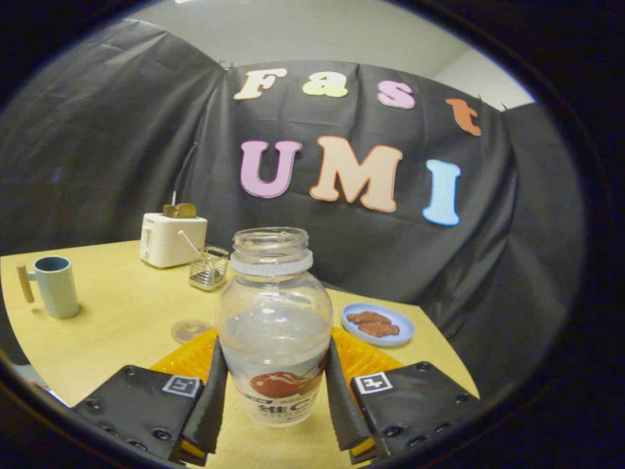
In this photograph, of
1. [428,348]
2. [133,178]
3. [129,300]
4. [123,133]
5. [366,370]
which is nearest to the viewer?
[366,370]

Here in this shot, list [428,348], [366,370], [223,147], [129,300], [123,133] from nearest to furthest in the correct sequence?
[366,370] < [129,300] < [428,348] < [123,133] < [223,147]

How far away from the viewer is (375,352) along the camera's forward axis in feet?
0.32

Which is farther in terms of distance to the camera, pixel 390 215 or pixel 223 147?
pixel 223 147

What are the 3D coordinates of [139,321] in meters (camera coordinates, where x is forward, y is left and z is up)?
(0.262, 0.308, -0.183)

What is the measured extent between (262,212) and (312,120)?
0.57 meters

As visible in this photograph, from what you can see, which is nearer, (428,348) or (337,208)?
(428,348)

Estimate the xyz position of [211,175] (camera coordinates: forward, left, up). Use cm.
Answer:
(103.3, 53.5, 37.8)

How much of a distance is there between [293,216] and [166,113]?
100.2cm

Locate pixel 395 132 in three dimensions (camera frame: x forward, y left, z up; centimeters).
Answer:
(78.9, -38.3, 50.7)

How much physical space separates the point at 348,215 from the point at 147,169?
106.2 centimetres

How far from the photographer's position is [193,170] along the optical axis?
1.04 m

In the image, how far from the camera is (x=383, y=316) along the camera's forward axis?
20.83 inches

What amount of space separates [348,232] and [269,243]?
78.2cm

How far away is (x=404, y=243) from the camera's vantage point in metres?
0.80

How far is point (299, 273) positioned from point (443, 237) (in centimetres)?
84.7

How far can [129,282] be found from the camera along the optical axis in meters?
0.38

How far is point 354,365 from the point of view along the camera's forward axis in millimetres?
87

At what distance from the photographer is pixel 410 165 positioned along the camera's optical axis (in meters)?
0.78

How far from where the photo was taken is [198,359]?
8.0cm

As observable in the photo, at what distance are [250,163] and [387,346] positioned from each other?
1.00 metres

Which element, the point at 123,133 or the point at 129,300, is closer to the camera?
the point at 129,300

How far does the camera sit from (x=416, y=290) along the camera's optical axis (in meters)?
0.78
